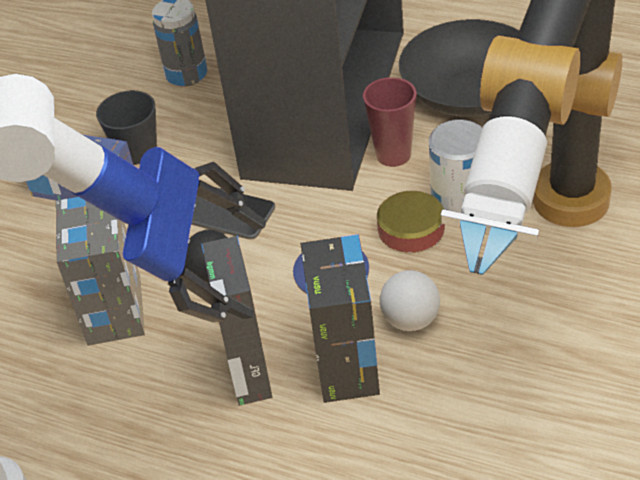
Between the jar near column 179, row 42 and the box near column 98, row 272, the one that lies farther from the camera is the jar.
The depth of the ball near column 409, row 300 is 1.35 meters.
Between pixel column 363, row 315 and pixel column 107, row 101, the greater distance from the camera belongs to pixel column 107, row 101.
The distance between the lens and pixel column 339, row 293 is 1.23 meters.
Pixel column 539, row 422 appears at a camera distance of 1.30 meters.
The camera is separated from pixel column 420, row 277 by 1.37 meters.
